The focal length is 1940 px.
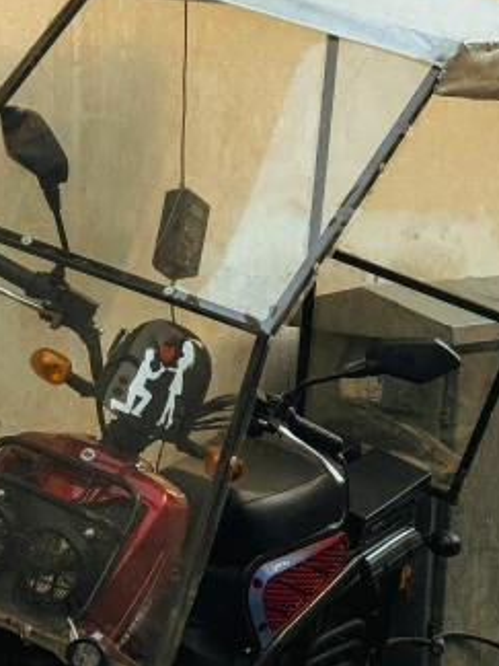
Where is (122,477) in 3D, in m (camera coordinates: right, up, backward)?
(-0.27, -0.31, -4.16)

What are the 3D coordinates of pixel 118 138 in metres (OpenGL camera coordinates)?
(-0.32, 0.47, -4.73)

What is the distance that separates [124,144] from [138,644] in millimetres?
1301

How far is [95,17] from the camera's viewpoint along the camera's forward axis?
475cm

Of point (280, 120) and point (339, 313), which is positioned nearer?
point (280, 120)

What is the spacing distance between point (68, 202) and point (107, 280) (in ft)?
0.90

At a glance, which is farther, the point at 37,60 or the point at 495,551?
the point at 495,551

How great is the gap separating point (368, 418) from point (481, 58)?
164cm

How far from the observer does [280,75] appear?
4.46 m

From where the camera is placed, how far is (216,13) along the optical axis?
15.2 feet

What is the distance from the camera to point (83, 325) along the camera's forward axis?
14.1 feet

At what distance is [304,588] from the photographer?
4900mm

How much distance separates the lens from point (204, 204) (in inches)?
171

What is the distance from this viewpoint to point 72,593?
4.04 m

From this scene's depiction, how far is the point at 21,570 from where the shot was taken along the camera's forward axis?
4.08 meters

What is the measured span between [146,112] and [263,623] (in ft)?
4.29

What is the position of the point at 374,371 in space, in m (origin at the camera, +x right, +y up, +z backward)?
(0.30, -0.09, -4.64)

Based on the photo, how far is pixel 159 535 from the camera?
13.5 feet

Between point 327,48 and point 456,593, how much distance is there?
201 centimetres

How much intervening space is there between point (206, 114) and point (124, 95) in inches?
20.3
